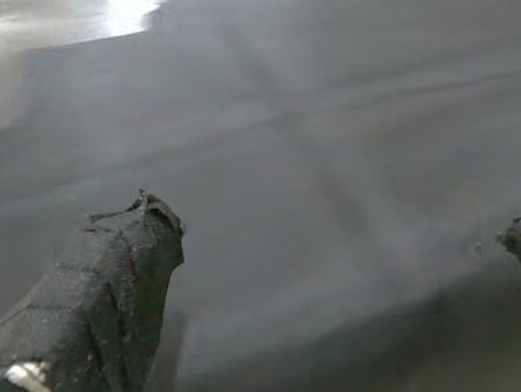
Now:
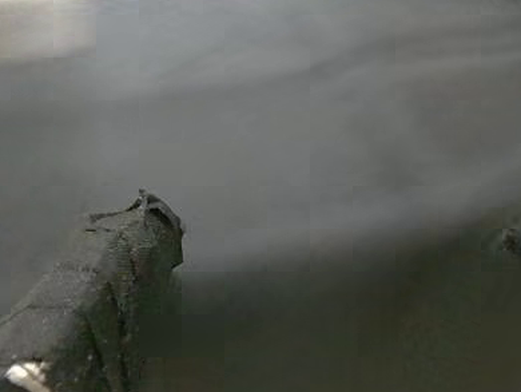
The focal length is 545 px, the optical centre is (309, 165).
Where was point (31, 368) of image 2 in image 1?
on the gripper
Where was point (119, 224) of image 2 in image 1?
on the gripper
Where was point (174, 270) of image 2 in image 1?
on the gripper
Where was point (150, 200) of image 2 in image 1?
on the gripper
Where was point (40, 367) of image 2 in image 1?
on the gripper
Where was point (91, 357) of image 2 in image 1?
on the gripper
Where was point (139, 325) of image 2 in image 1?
on the gripper
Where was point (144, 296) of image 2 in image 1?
on the gripper
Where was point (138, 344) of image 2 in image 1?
on the gripper
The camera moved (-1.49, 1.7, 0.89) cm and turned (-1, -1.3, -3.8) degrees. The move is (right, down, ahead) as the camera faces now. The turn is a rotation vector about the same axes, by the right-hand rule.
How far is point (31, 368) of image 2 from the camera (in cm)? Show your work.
Same point in image 1: it moves with the camera, so can't triangulate
Estimated depth ≈ 6.0 cm
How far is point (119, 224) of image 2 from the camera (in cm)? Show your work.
Same point in image 1: it moves with the camera, so can't triangulate
Estimated depth ≈ 8.8 cm
